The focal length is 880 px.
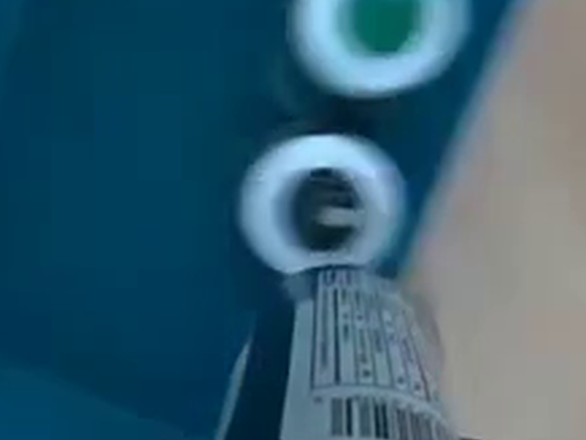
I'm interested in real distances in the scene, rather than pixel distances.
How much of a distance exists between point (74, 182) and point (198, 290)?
0.046 metres

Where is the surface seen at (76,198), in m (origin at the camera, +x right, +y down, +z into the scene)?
(-0.061, -0.006, 0.244)

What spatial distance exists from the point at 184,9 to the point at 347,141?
0.058m

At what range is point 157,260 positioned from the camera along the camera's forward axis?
0.245 meters

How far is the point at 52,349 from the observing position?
0.246m

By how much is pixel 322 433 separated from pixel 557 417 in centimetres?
19.8

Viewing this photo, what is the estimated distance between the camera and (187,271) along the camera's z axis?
0.807ft

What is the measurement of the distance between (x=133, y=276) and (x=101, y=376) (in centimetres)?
3.1

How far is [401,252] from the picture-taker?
0.809 feet

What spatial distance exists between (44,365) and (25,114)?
7.2cm

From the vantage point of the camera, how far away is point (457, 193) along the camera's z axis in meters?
0.255

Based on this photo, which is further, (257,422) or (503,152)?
(503,152)

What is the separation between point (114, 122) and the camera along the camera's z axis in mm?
243

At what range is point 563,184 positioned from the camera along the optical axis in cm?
25.5

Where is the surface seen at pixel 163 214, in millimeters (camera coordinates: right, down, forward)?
(-37, -1, 245)

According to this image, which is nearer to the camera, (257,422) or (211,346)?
(257,422)

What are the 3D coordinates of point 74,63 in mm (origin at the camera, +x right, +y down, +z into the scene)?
(-61, -42, 242)

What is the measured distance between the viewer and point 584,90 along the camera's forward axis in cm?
25.3

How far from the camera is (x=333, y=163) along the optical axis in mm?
228

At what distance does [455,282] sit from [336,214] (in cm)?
4.6
